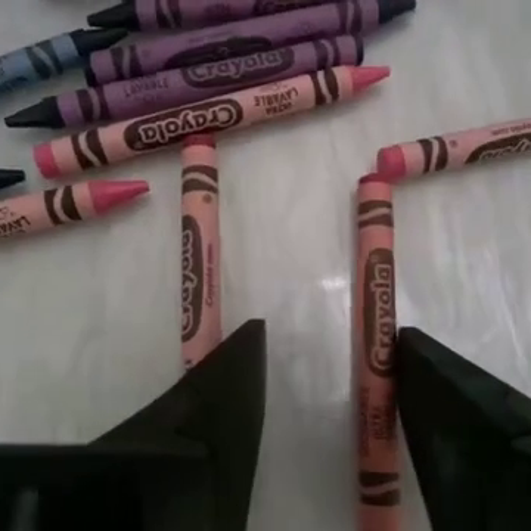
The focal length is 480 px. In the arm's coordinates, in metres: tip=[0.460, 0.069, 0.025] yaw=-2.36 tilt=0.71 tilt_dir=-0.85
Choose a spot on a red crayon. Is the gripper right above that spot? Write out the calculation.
Red crayon: pixel (201, 170)
Going straight down, the gripper lands at: (326, 348)
Error right in the image ≈ -0.028 m
Error up in the image ≈ 0.037 m
Image right, in the arm's axes = (cos(yaw), sin(yaw)) = (cos(-2.36), sin(-2.36)) = (-0.710, -0.704)
Image up, in the arm's axes = (-sin(yaw), cos(yaw)) = (0.704, -0.710)
Move = error right · image right + error up · image up = -0.028 · (-0.710, -0.704) + 0.037 · (0.704, -0.710) = (0.046, -0.007) m
Target = tip + move = (0.460, 0.069) + (0.046, -0.007) = (0.506, 0.062) m
Distance to move = √(0.046² + (-0.007)²) = 0.047 m
Lined up (within 0.02 m)? 0.047 ≥ 0.02, so no
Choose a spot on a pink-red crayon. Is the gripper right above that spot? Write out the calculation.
Pink-red crayon: pixel (446, 152)
Going straight down, the gripper lands at: (326, 348)
Error right in the image ≈ 0.030 m
Error up in the image ≈ 0.047 m
Image right, in the arm's axes = (cos(yaw), sin(yaw)) = (cos(-2.36), sin(-2.36)) = (-0.710, -0.704)
Image up, in the arm's axes = (-sin(yaw), cos(yaw)) = (0.704, -0.710)
Move = error right · image right + error up · image up = 0.030 · (-0.710, -0.704) + 0.047 · (0.704, -0.710) = (0.012, -0.054) m
Target = tip + move = (0.460, 0.069) + (0.012, -0.054) = (0.472, 0.015) m
Distance to move = √(0.012² + (-0.054)²) = 0.055 m
Lined up (within 0.02 m)? 0.055 ≥ 0.02, so no
